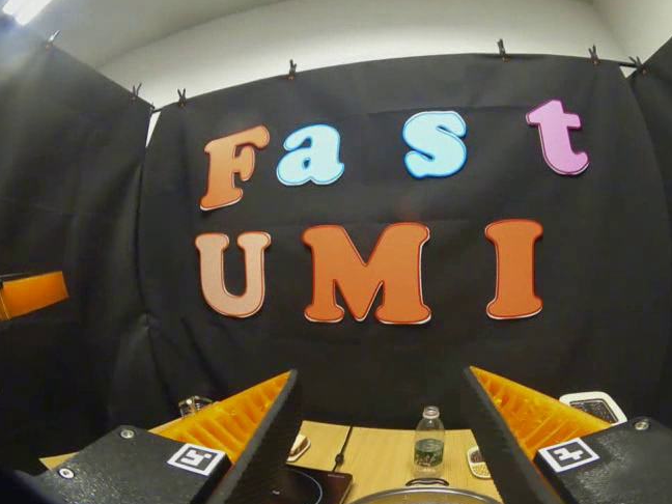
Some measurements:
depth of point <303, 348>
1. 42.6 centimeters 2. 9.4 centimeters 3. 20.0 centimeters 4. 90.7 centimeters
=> 4. 90.7 centimeters
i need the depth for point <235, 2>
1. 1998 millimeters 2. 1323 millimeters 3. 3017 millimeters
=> 1. 1998 millimeters
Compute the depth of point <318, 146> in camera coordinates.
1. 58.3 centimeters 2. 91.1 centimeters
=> 2. 91.1 centimeters
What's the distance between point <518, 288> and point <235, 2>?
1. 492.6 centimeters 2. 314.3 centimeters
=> 2. 314.3 centimeters
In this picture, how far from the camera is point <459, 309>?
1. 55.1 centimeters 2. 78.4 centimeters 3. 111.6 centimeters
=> 2. 78.4 centimeters
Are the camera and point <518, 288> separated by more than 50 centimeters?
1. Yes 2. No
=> 1. Yes
